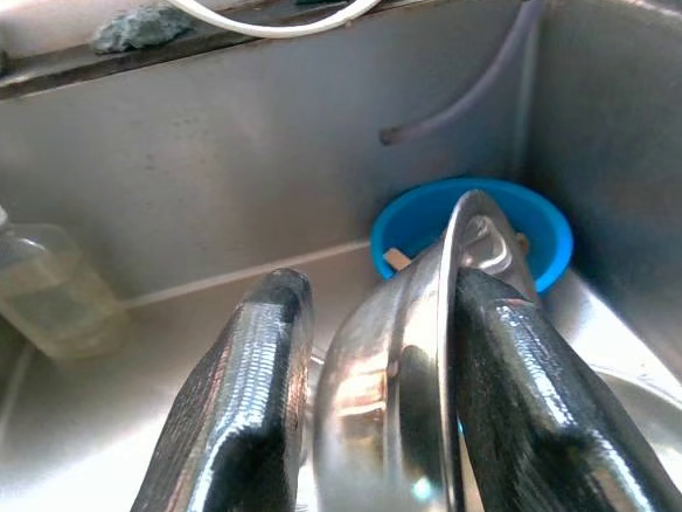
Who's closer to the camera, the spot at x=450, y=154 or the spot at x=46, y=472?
the spot at x=46, y=472
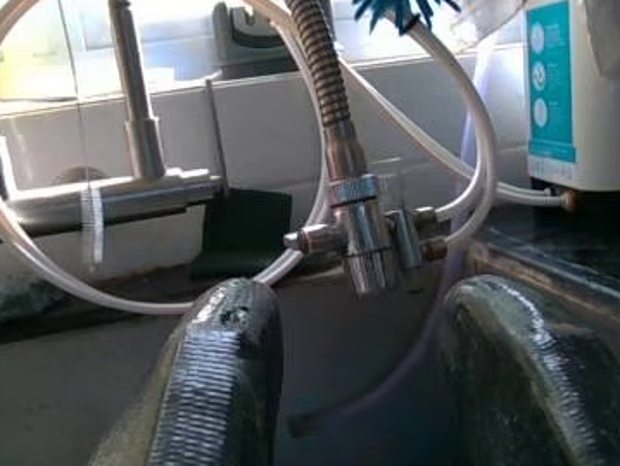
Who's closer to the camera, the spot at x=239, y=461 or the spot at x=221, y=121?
the spot at x=239, y=461
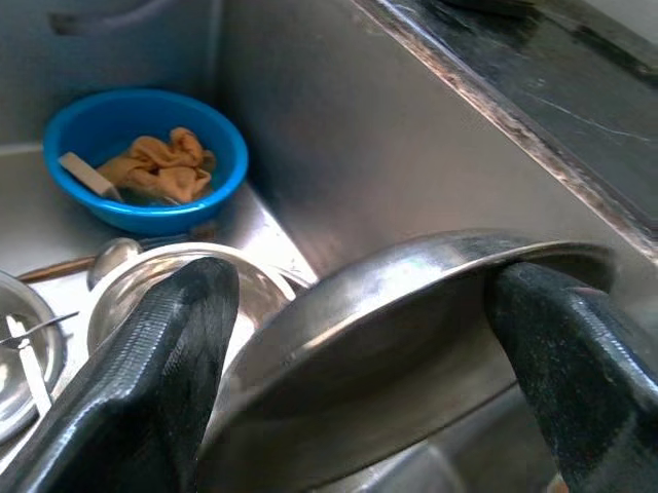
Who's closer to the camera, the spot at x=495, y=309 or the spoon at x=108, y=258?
the spot at x=495, y=309
